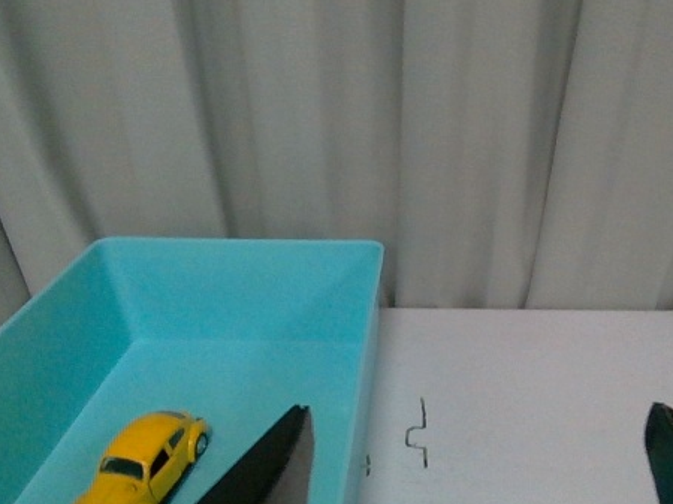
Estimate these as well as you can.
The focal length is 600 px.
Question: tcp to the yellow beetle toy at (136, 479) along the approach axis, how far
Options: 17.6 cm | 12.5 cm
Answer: 17.6 cm

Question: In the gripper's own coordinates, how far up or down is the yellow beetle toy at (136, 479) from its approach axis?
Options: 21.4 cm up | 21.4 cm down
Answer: 21.4 cm down

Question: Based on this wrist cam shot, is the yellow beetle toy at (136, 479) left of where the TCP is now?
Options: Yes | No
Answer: Yes

